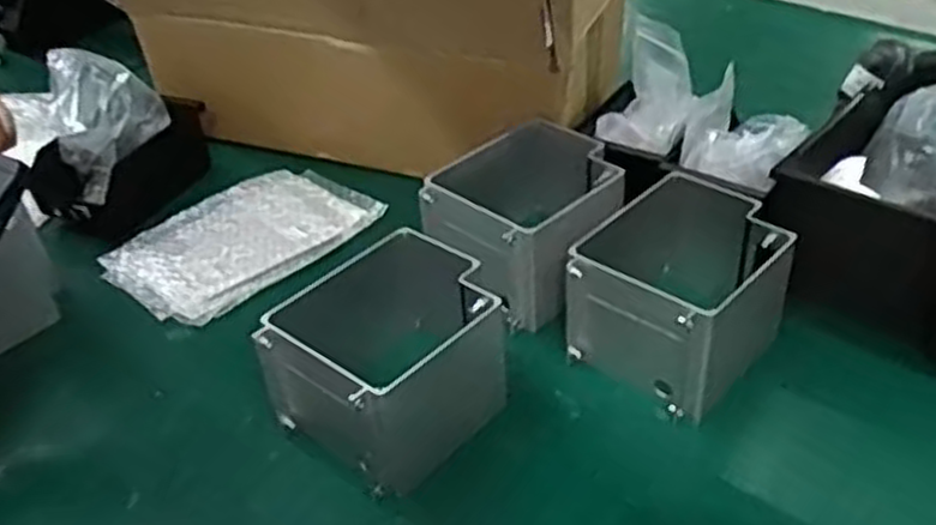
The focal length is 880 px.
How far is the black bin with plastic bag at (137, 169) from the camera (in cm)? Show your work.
Opposite edges: (109, 58), (110, 244)
True size: about 19.0 cm
Size in pixels = sqrt((110 - 109)^2 + (244 - 58)^2) = 186 px
Distance = focal length * true size / size in pixels = 880 * 19.0 / 186 = 89.9 cm
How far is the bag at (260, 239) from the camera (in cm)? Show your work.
Opposite edges: (97, 261), (386, 206)
True size: about 28.9 cm
Size in pixels = sqrt((386 - 97)^2 + (261 - 206)^2) = 294 px
Distance = focal length * true size / size in pixels = 880 * 28.9 / 294 = 86.5 cm
